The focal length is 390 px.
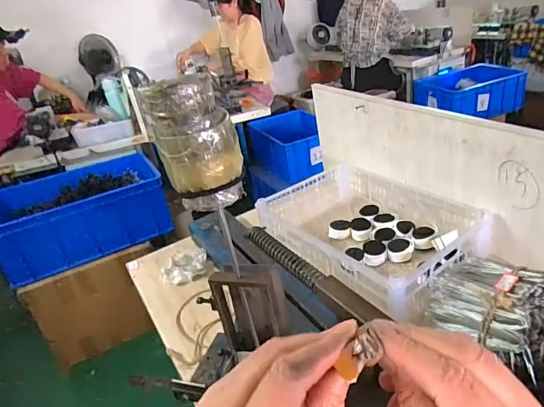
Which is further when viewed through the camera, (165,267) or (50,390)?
(50,390)

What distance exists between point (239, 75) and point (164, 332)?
1834mm

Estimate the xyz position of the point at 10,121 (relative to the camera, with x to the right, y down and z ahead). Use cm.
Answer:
(-107.7, -34.0, 173.9)

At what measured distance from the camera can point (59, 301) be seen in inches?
57.98

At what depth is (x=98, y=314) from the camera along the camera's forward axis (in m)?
1.573

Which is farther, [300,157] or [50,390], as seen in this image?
[300,157]

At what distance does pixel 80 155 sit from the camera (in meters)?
1.740

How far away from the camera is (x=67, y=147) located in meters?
1.710

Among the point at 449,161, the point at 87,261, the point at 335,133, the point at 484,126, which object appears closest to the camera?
the point at 484,126

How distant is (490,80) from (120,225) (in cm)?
226.4

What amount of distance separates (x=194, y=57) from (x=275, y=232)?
202.3 centimetres

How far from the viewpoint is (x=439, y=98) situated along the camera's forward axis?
2329 millimetres

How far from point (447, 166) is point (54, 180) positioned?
1403mm

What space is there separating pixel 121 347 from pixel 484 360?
67.00 inches

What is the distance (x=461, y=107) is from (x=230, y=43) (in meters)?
1.457

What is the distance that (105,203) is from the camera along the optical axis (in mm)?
1537

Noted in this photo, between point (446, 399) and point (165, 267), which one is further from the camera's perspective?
point (165, 267)

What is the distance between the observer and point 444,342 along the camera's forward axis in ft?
0.632

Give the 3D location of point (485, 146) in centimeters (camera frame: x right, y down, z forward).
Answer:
(37.7, -10.0, 66.1)

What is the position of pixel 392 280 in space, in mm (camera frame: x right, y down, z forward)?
(185, 118, 586)

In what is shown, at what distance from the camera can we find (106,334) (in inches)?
63.02

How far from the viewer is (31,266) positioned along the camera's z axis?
1.441 m

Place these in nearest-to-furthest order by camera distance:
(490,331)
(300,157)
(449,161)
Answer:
1. (490,331)
2. (449,161)
3. (300,157)
